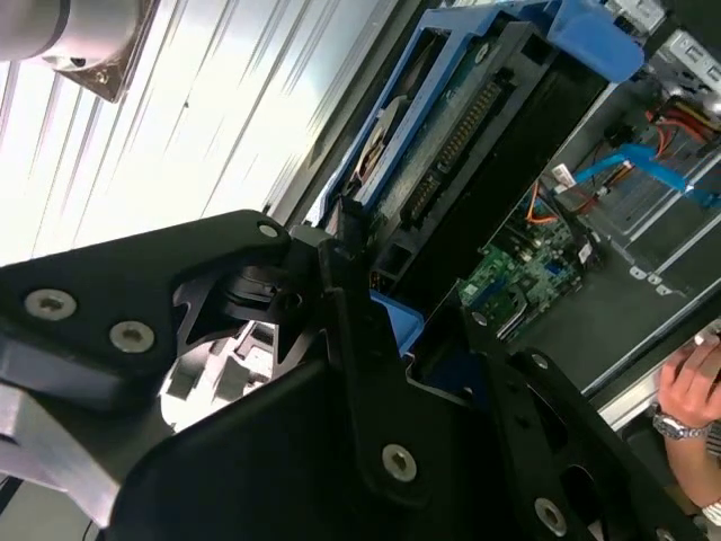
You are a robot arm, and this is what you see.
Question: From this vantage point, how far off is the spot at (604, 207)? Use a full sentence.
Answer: As far as I can tell, the spot at (604, 207) is 42.2 cm from the camera.

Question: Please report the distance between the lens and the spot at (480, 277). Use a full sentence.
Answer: The spot at (480, 277) lies at roughly 54.7 cm from the camera.

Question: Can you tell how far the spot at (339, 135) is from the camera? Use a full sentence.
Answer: The estimated depth of the spot at (339, 135) from the camera is 47.2 cm.

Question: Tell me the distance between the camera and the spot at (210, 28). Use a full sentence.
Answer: The camera is separated from the spot at (210, 28) by 42.1 cm.

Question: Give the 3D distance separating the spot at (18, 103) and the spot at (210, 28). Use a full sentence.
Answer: The 3D distance between the spot at (18, 103) and the spot at (210, 28) comes to 21.9 cm.

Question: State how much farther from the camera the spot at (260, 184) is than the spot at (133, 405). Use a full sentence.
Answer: In this image, the spot at (260, 184) is behind the spot at (133, 405) by roughly 43.4 cm.

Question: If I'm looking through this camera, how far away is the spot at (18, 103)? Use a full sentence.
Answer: The image puts the spot at (18, 103) at a depth of 45.3 cm.

